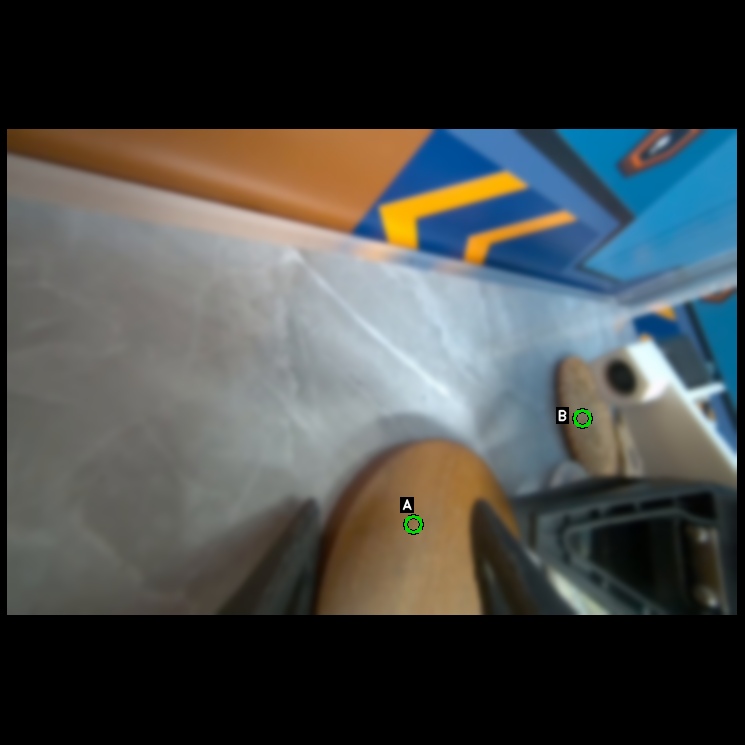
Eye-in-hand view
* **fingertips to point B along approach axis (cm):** 13.4
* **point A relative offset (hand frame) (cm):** 0.7 right, 1.6 down, 0.9 forward
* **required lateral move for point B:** right
